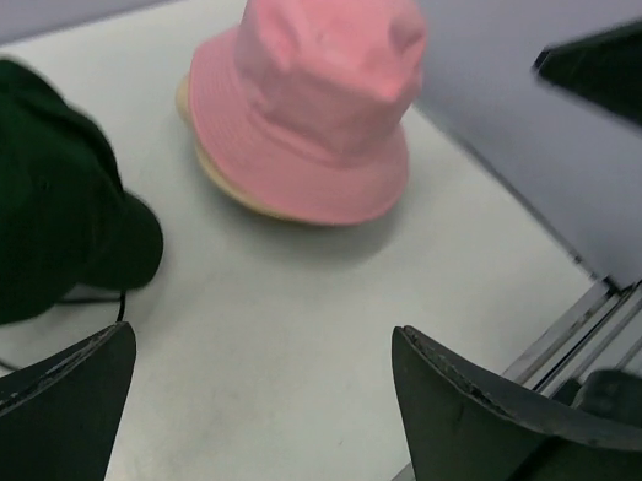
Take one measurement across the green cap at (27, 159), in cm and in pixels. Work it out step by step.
Actual size ≈ 16.1 cm
Endpoints: (27, 68), (27, 318)
Apparent size = 318 − 68 = 250 px
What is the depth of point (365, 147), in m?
0.440
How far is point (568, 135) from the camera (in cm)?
64.1
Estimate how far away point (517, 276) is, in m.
0.607
